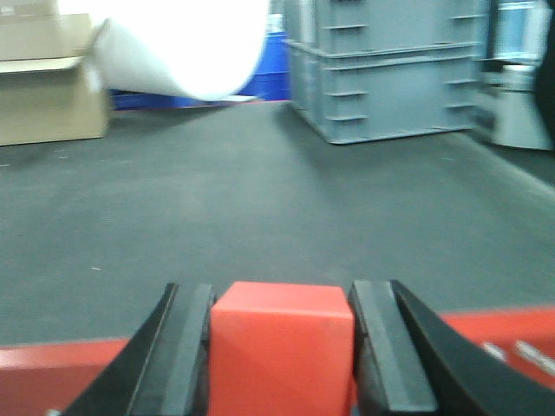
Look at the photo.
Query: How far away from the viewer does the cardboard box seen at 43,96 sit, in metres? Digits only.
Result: 1.238
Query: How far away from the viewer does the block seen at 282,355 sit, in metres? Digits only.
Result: 0.098
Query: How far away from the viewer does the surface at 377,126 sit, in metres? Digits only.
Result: 1.149
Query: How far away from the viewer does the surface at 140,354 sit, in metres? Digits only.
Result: 0.082
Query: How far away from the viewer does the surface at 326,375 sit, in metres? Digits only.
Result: 0.097
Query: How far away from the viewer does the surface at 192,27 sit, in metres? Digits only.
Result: 1.364
